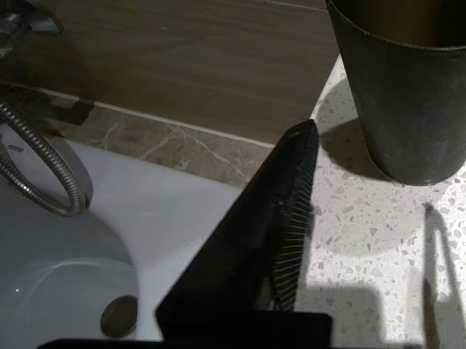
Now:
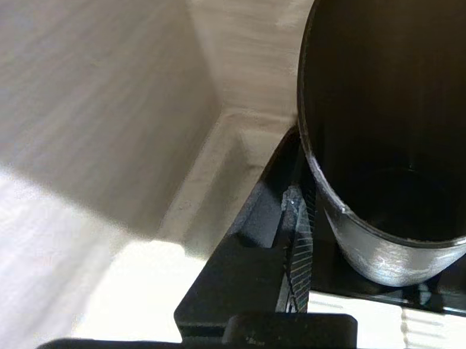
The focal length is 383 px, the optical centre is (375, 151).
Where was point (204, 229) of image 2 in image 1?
out of view
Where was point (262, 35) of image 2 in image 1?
out of view
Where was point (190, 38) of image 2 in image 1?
out of view
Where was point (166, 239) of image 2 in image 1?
out of view
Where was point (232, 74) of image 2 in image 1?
out of view
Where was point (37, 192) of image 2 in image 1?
out of view
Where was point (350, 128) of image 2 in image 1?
out of view
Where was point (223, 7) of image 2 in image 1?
out of view
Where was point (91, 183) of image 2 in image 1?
out of view
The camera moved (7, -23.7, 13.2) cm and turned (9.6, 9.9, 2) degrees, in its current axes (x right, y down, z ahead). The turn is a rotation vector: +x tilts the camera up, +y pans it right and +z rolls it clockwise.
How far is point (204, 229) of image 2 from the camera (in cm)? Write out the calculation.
Same point in image 1: out of view, so can't triangulate
Estimated depth ≈ 21.8 cm
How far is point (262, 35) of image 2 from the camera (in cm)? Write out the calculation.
Same point in image 1: out of view, so can't triangulate
Estimated depth ≈ 22.1 cm
